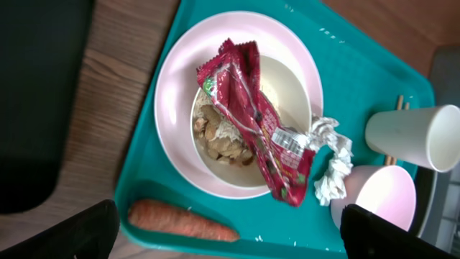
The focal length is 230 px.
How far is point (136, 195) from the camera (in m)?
0.22
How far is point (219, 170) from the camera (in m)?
0.22
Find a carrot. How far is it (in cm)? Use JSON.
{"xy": [154, 216], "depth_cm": 20.5}
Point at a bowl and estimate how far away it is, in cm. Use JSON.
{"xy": [379, 185], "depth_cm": 31.7}
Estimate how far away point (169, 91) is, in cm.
20.8
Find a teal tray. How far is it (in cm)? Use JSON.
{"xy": [366, 76], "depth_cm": 32.7}
